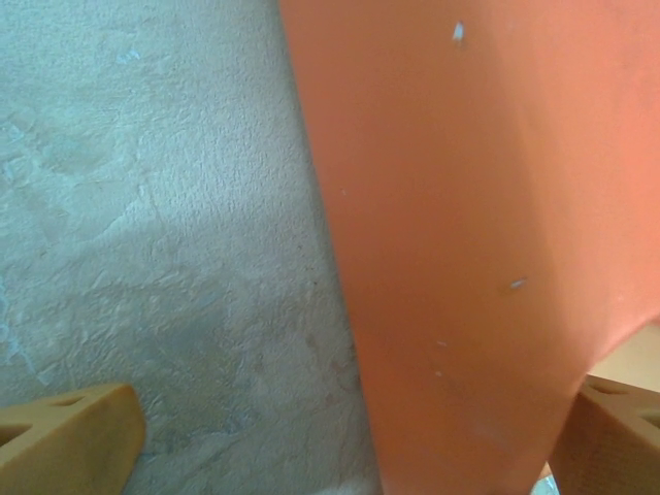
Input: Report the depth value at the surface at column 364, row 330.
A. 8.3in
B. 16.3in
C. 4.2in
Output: C
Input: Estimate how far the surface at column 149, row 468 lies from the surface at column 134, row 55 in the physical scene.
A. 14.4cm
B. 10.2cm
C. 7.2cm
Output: B
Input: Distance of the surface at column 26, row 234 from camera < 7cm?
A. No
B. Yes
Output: A
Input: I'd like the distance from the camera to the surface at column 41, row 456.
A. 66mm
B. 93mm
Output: A
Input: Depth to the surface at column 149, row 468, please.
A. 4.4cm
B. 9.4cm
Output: B
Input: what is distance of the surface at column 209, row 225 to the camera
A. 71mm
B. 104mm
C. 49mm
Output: B
